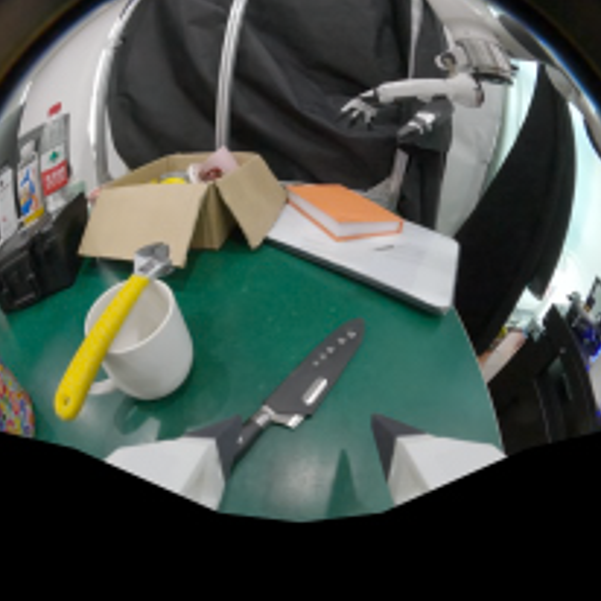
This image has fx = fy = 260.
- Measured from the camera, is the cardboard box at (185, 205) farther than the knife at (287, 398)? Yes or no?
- yes
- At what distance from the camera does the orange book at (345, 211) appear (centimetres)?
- about 44.7 cm
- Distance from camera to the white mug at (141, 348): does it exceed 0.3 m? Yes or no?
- no
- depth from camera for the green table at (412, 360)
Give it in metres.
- about 0.269 m
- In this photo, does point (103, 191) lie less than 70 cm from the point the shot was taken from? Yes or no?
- yes
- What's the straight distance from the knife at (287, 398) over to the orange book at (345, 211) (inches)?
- about 14.0 in
